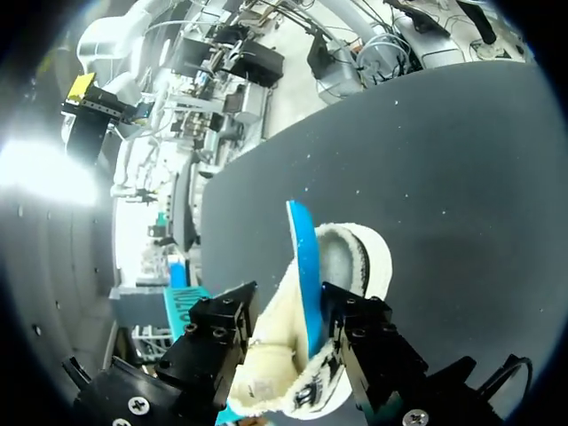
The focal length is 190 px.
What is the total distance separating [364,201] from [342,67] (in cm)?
89.2

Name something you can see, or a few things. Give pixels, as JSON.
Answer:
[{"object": "shoe", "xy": [355, 258]}]

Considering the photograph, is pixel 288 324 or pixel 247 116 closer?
pixel 288 324

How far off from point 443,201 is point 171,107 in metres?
2.242

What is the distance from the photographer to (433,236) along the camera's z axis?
11.4 centimetres

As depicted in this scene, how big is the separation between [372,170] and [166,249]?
18.029 ft

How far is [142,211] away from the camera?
3.838m

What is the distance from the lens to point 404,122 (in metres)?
0.131

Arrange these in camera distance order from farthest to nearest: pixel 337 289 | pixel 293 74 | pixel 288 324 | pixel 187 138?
pixel 187 138 → pixel 293 74 → pixel 288 324 → pixel 337 289

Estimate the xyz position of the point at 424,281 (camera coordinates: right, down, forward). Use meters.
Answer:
(0.108, 0.051, 0.115)

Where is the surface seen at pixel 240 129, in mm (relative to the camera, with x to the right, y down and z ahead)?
(-584, -1073, 2034)

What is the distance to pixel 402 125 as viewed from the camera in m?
0.133

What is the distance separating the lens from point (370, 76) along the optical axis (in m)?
0.618

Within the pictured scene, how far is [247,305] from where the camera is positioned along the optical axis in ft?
0.286

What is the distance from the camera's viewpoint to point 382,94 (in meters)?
0.145

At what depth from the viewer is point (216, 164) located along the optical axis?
9.171ft

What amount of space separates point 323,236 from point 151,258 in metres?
5.618

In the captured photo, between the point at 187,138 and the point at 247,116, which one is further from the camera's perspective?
the point at 187,138
